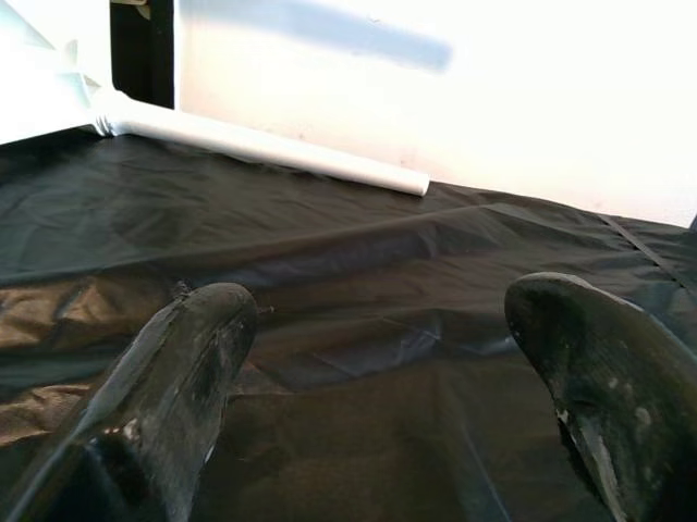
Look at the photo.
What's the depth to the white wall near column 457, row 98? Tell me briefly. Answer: 56.1 centimetres, roughly.
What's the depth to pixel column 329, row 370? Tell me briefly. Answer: 20.0 centimetres, roughly.
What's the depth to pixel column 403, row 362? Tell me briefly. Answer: 21.4 centimetres, roughly.
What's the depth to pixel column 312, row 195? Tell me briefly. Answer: 41.7 centimetres, roughly.
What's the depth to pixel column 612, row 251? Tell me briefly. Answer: 40.9 centimetres, roughly.
